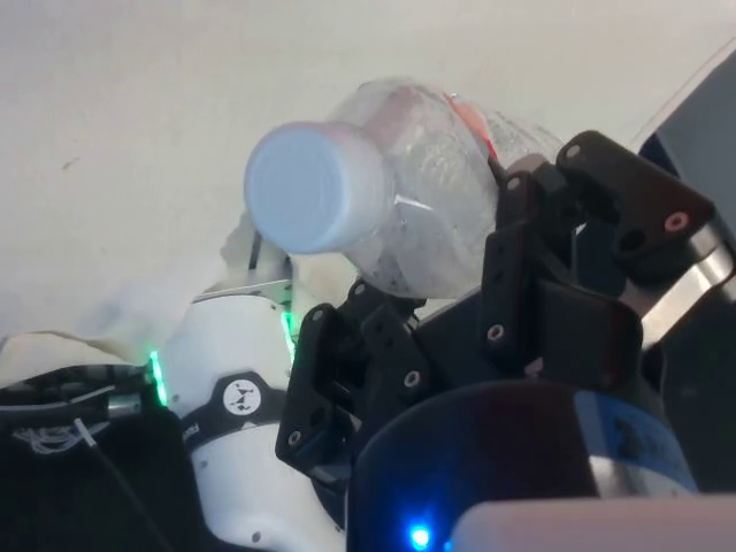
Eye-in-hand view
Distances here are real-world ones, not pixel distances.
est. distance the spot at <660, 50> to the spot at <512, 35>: 16.4 cm.
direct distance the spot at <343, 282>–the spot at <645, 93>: 38.4 cm.
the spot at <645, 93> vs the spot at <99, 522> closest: The spot at <645, 93>.
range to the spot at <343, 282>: 84.1 cm.
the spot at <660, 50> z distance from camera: 61.0 cm.
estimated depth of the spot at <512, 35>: 53.2 cm.
